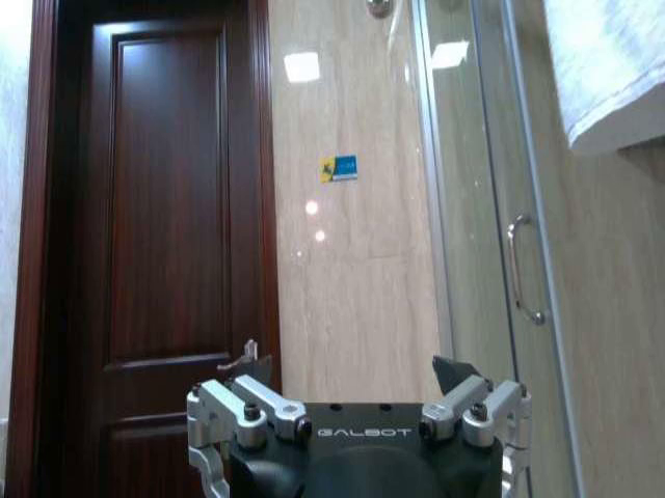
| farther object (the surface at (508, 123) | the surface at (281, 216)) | The surface at (281, 216) |
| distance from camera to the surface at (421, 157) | 1088 mm |
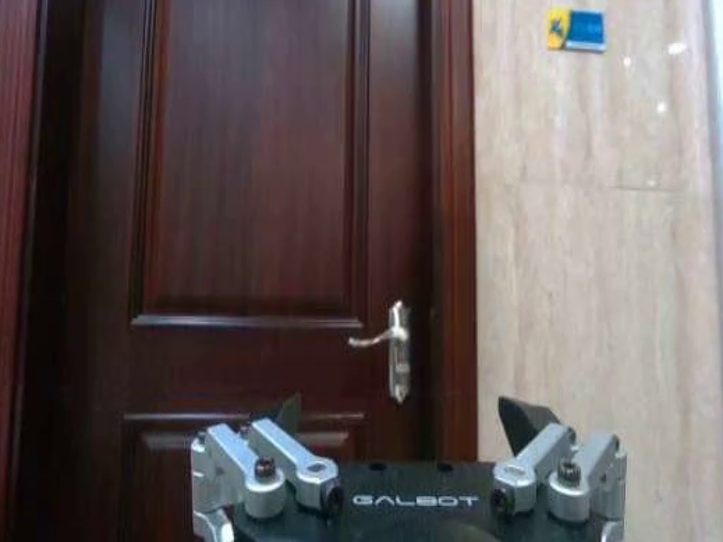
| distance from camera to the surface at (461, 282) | 768 mm |
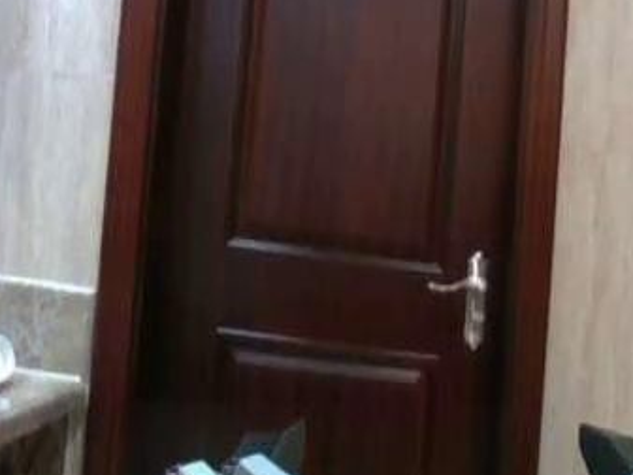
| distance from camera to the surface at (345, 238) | 1162 mm |
